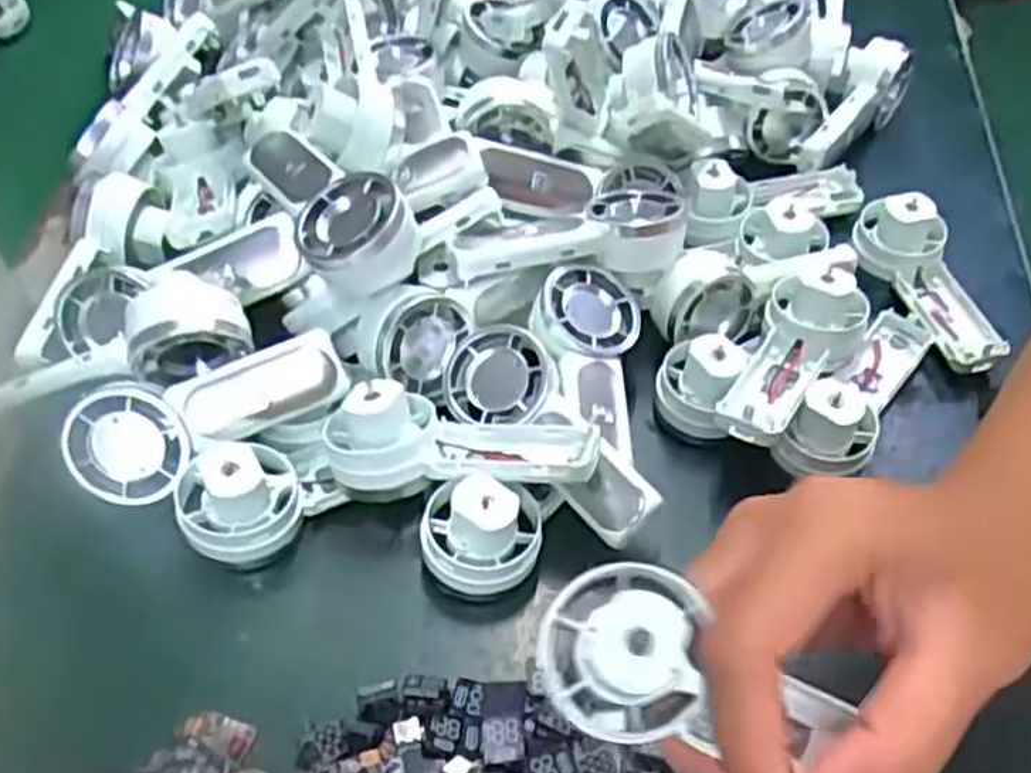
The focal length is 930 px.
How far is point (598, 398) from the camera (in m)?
0.33
